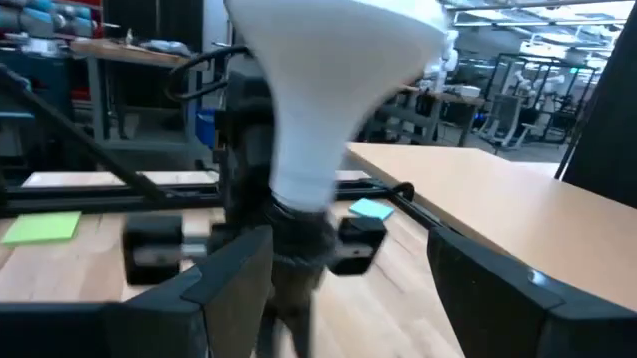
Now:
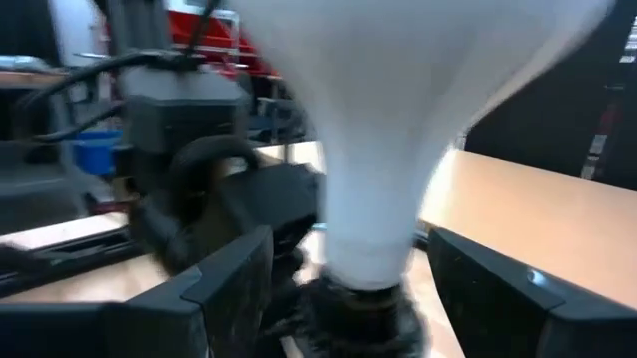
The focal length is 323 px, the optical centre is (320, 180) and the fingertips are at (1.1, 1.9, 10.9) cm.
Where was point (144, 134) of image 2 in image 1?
[231, 101]
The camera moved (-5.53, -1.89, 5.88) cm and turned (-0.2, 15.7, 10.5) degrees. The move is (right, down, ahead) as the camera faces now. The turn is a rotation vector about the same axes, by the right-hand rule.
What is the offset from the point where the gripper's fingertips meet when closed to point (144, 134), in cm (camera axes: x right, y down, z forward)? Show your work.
Match in image 1: (231, 101)
Lens distortion: small
Corrected for the turn = (231, 101) rotated by (0.2, -15.7, -10.5) degrees = (110, 118)
Parallax in x = 110 - 144 = -34 px
Pixels from centre = 110 - 320 = -210 px
Depth = (focal length · move right - pixels from centre · move ahead) / parallax = (323 · (-5.53) - (-210) · 5.88) / (-34) = (-1786.19 - (-1234.8)) / (-34) = -551.39 / (-34) = 16.2 cm
Right of the camera = (x - centre x) · depth / focal length = (144 - 320) · 16.2 / 323 = -8.8 cm
Down from the camera = (y - centre y) · depth / focal length = (134 - 180) · 16.2 / 323 = -2.3 cm
From the fingertips = (right, down, depth) - fingertips = (-8.8, -2.3, 16.2) - (1.1, 1.9, 10.9) = (-9.9, -4.2, 5.3) cm
If I closed now, would that point be between the fingertips? no
